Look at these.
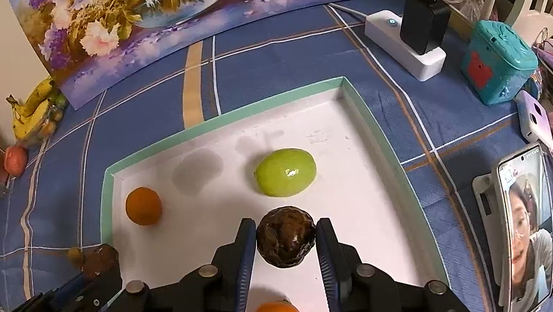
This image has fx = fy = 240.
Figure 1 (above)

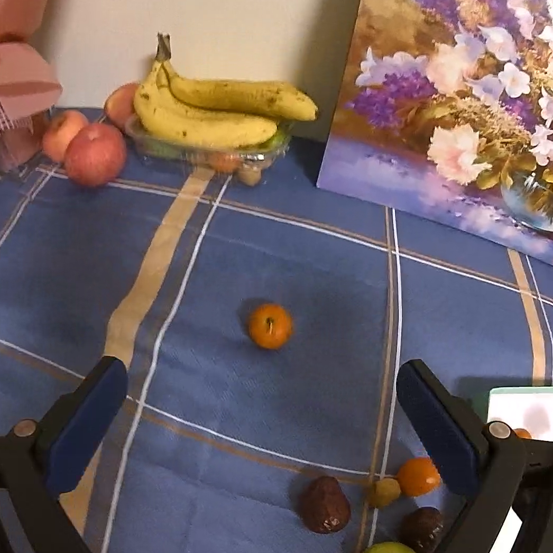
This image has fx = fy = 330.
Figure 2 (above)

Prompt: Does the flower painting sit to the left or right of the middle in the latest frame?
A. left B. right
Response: B

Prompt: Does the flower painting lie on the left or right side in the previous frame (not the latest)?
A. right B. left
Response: B

